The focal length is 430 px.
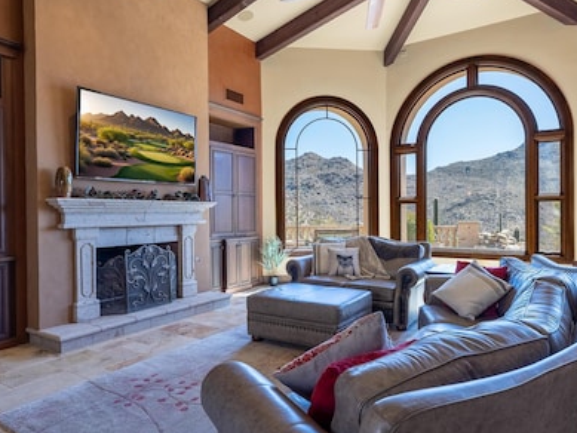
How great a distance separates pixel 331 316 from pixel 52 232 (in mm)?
2700

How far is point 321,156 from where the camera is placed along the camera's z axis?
24.2 ft

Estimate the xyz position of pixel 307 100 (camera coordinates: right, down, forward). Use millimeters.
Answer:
(327, -1929, 7097)

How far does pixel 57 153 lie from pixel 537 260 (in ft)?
14.3

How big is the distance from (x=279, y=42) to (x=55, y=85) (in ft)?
11.3

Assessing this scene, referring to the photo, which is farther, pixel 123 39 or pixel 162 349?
pixel 123 39

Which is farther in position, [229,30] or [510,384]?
[229,30]

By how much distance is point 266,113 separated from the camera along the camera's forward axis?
278 inches

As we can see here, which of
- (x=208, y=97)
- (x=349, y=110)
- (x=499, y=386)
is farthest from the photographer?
(x=349, y=110)

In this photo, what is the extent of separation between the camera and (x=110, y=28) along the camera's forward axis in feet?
15.0

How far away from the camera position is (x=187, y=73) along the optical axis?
5447mm

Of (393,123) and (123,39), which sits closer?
(123,39)

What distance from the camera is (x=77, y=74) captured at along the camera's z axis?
4285 millimetres

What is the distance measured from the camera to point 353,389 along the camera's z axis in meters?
1.11

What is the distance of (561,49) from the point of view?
5.57 metres

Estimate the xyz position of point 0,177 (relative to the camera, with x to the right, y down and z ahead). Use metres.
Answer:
(-2.59, -0.36, 4.00)

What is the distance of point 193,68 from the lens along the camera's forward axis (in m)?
5.53

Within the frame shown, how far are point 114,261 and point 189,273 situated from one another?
3.34 ft

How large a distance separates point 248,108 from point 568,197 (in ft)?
15.5

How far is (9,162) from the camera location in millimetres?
4069

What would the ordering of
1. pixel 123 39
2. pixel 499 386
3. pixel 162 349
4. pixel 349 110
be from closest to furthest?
pixel 499 386 → pixel 162 349 → pixel 123 39 → pixel 349 110

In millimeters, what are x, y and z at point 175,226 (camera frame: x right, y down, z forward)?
(-1348, 110, 5265)

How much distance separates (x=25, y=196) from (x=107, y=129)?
3.20 feet
